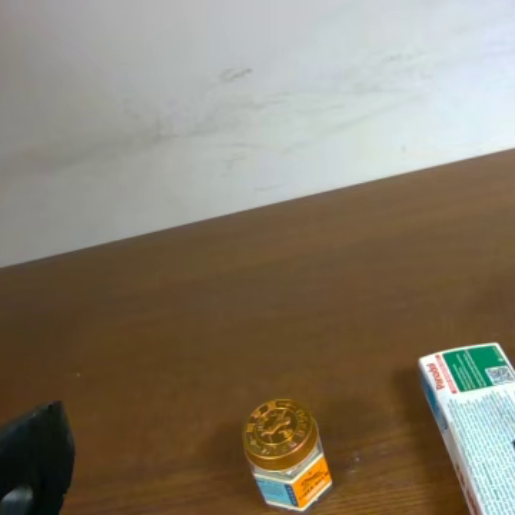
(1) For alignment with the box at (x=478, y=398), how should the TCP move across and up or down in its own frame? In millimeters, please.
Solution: Right by 100 millimeters, then down by 111 millimeters.
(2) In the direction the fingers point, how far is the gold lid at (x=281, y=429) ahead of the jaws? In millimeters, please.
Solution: 106 millimeters.
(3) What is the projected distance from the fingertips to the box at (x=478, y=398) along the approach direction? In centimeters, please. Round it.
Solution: 13 centimeters.
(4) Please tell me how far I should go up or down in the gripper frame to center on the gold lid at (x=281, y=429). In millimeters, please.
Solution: Down by 113 millimeters.
